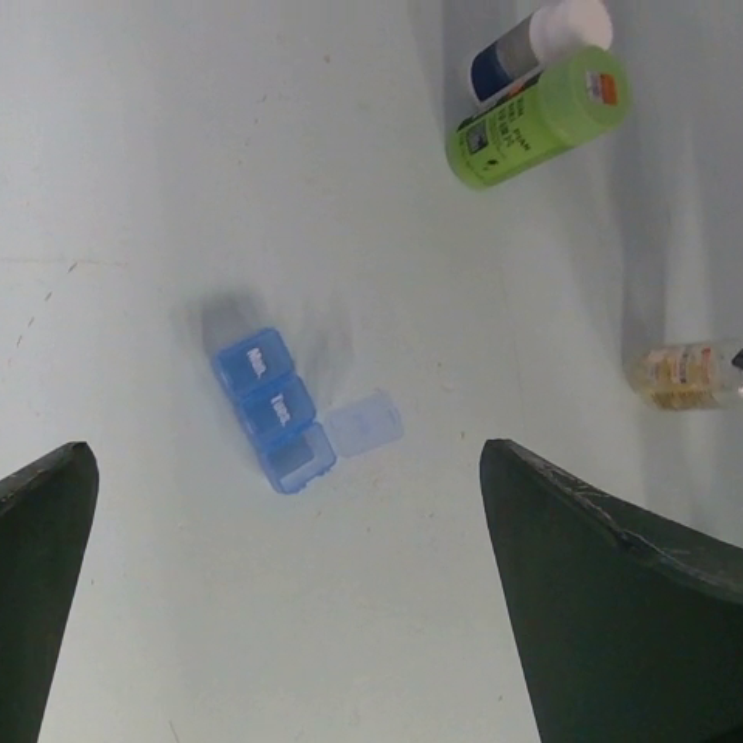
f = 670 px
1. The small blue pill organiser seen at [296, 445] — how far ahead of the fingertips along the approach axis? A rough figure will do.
Approx. 12 cm.
